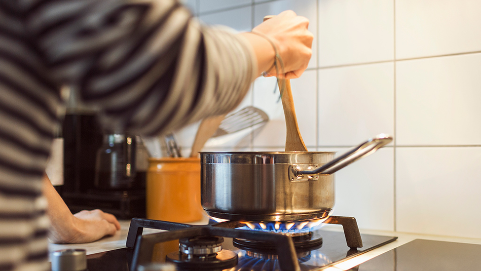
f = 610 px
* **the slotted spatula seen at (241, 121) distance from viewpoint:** 1.228 metres
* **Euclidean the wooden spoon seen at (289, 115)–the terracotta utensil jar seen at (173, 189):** 0.327 metres
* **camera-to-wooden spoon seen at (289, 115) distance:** 0.934 metres
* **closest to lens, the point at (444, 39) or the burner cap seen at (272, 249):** the burner cap seen at (272, 249)
